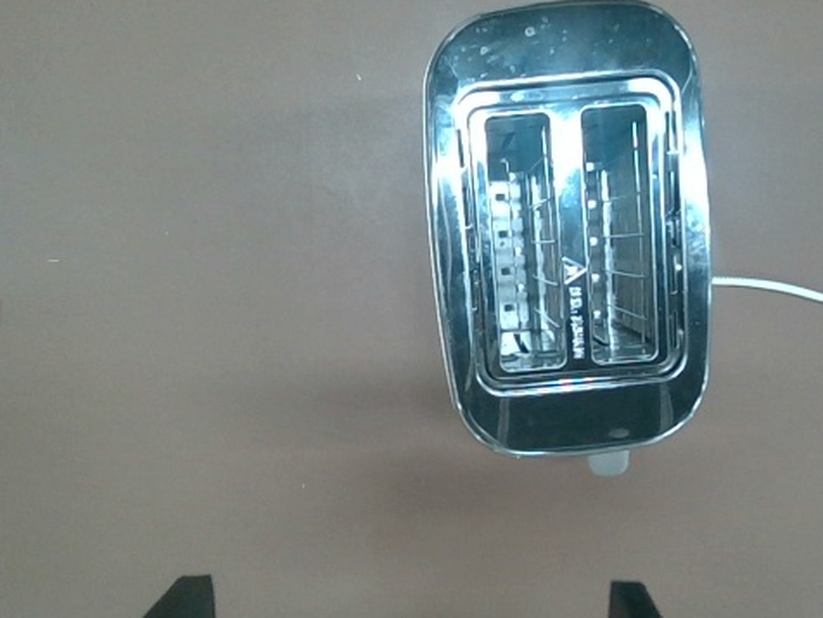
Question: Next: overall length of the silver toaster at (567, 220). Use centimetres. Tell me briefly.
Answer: Probably 24.9 centimeters.

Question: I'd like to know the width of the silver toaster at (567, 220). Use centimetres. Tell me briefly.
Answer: It's about 15.5 centimeters across.

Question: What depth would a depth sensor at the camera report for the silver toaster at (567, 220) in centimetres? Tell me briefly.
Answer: Roughly 37.0 centimeters from the viewpoint.

